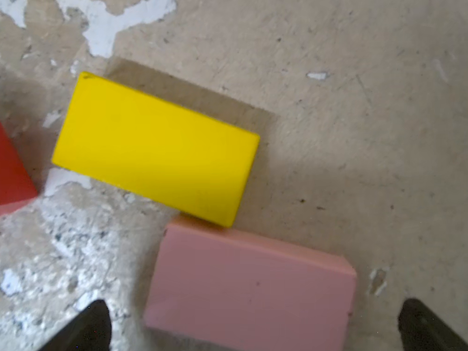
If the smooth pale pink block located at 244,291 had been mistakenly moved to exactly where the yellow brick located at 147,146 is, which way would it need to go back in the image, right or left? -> Right
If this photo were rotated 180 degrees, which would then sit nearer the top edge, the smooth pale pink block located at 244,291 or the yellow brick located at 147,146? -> The smooth pale pink block
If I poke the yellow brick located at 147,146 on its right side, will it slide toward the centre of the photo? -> No
